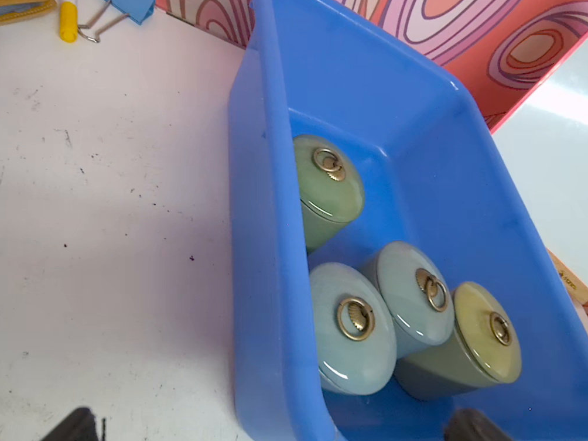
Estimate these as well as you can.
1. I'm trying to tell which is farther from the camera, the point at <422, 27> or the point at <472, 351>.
point at <422, 27>
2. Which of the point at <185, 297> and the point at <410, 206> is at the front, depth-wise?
point at <185, 297>
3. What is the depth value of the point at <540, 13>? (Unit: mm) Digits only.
583
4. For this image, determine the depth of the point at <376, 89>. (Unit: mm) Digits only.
479
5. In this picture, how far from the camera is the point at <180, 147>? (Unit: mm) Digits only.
363
